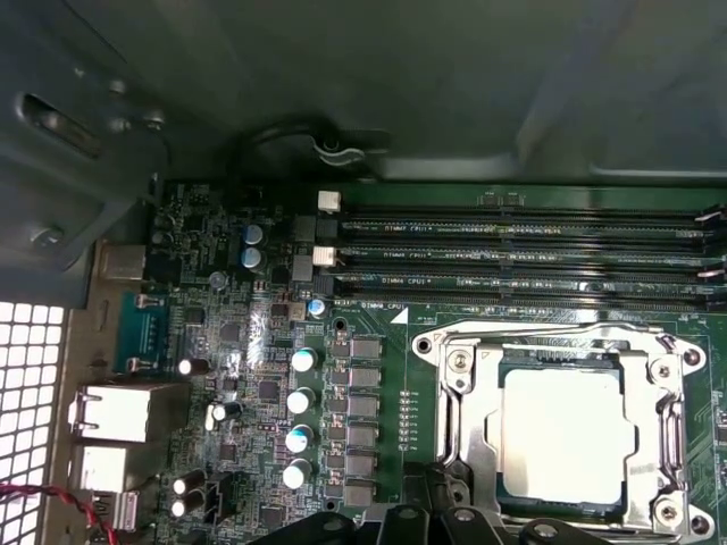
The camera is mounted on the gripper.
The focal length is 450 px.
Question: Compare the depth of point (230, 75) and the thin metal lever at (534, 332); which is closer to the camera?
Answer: point (230, 75)

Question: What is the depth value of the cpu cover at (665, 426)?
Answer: 15.1 centimetres

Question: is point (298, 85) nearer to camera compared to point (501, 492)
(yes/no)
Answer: yes

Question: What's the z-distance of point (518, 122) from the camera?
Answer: 13.4 centimetres

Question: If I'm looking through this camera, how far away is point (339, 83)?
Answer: 11.9 centimetres

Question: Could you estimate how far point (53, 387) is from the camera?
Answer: 14.3 centimetres

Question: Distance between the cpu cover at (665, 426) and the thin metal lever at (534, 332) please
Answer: 5.2 centimetres

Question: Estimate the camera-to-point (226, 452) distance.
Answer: 17.0 centimetres

